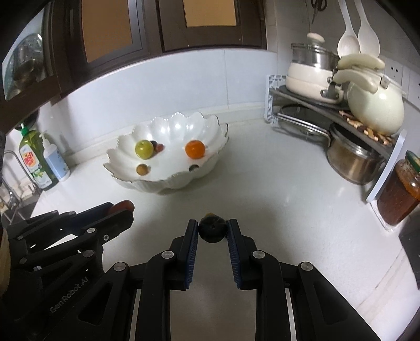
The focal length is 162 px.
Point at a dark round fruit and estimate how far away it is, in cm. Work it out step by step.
Pixel: (212, 230)
Endpoints: (205, 241), (220, 217)
Apparent span = √((220 - 205)² + (241 - 217)²) = 28 px
Actual span ≈ 2.2 cm
Distance from the camera = focal length × actual span / apparent span = 162 × 2.2 / 28 = 12.7 cm
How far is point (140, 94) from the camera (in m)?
0.391
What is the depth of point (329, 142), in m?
0.315
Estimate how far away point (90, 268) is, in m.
0.058
